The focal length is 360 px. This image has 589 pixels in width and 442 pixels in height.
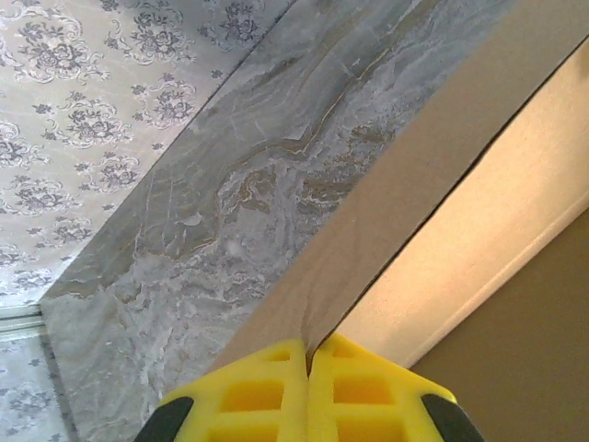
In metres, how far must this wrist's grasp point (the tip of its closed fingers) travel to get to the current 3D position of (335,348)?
0.015

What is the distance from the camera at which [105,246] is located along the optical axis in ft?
1.633

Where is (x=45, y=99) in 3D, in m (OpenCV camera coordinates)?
(-0.232, -0.111, 0.326)

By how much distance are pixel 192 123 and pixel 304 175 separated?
6.76 inches

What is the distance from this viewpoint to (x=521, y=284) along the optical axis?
0.257 m

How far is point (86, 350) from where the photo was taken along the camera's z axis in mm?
499

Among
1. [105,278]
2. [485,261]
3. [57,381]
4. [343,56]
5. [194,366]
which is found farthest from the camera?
[57,381]

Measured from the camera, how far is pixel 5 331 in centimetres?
53.5

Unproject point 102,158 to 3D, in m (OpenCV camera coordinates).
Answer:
(-0.226, -0.072, 0.413)

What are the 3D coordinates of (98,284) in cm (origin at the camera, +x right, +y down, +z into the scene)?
(-27.8, 8.8, 49.7)

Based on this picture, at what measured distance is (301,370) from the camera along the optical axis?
71 millimetres

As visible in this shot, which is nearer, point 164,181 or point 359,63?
point 359,63

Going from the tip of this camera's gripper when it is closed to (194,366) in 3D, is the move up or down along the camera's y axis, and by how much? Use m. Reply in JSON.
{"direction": "down", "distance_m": 0.128}

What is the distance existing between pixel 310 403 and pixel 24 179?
1.442 feet

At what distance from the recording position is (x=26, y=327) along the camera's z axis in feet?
1.825

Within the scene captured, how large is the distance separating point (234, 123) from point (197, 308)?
21.3cm

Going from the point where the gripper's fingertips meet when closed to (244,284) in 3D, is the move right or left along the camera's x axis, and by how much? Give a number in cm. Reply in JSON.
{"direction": "left", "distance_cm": 5.9}

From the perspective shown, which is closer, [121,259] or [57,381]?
[121,259]

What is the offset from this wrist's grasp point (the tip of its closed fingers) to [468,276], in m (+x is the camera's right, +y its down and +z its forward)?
(0.108, 0.001, 0.139)

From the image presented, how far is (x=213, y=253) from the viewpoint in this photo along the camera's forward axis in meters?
0.403

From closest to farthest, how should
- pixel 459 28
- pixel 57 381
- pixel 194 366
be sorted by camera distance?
pixel 459 28 < pixel 194 366 < pixel 57 381

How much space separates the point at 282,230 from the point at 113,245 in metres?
0.269

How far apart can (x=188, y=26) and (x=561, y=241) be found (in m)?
0.365

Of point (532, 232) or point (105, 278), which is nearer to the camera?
point (532, 232)

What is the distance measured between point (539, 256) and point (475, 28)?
188 mm

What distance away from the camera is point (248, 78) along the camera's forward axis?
1.316 feet

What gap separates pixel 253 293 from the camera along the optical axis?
1.224ft
